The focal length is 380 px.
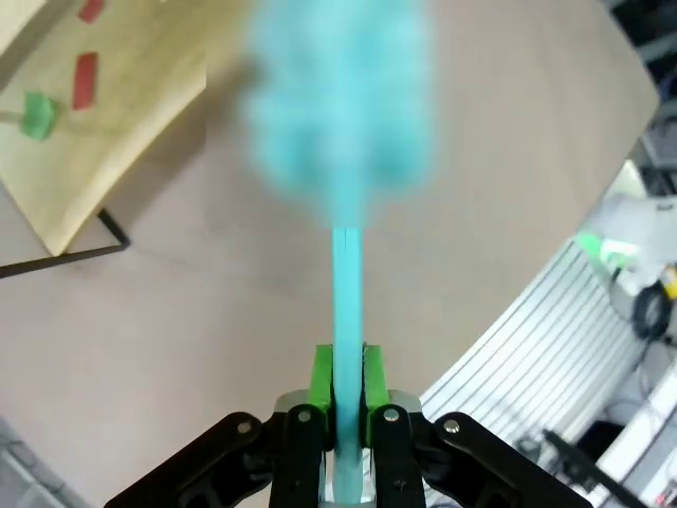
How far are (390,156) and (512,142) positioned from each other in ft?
1.415

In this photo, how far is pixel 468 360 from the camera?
2.122 feet

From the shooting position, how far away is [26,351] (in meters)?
0.395

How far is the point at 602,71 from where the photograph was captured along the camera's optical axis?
18.73 inches

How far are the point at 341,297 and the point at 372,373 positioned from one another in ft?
0.093

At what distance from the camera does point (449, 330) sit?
1.561 feet

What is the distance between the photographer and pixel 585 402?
2.319 feet

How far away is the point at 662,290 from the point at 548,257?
1.693 ft

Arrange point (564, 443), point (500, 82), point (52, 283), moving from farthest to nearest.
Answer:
point (564, 443) > point (500, 82) > point (52, 283)

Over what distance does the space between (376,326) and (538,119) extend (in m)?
0.364

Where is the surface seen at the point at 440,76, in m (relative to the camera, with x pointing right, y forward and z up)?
(0.124, 0.440, 0.232)

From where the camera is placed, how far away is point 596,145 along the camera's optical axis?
485 millimetres

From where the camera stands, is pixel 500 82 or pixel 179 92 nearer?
pixel 179 92

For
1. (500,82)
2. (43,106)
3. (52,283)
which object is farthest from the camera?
(500,82)

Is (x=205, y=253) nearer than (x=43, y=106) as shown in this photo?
No

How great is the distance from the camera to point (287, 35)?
99 millimetres

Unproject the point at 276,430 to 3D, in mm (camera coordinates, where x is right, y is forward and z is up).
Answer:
(-19, 100, -49)

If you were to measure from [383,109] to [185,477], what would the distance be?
0.362ft

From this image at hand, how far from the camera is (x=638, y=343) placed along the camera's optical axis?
0.717m

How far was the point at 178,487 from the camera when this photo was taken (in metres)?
0.073

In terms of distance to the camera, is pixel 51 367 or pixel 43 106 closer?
pixel 43 106

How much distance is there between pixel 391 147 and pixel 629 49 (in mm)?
728

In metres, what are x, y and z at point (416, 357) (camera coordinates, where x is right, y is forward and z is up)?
(0.094, 0.473, -0.125)
